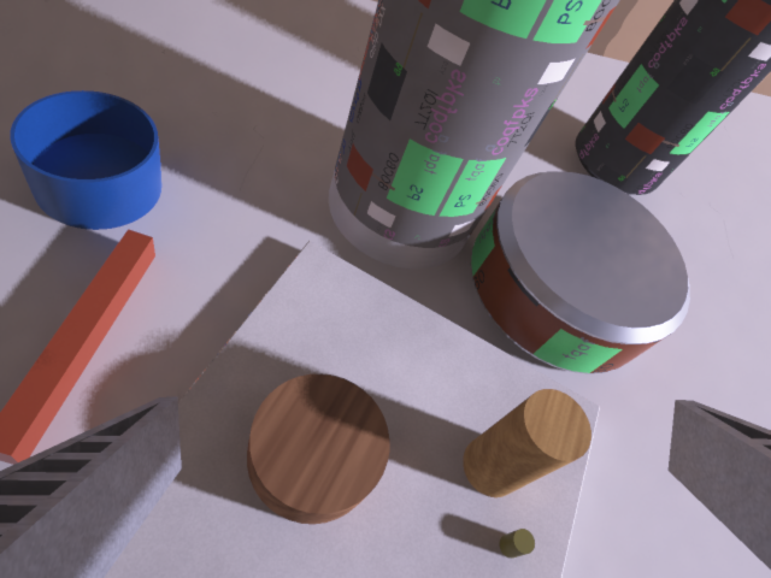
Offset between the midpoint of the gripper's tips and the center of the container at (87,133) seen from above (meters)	0.152
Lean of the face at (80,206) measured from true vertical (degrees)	1
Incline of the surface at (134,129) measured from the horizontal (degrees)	89
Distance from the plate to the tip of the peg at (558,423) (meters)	0.042
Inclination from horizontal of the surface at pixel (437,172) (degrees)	90
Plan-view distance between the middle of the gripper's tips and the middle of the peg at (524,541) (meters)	0.050
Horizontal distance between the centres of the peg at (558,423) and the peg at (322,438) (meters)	0.059
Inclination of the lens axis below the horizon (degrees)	53
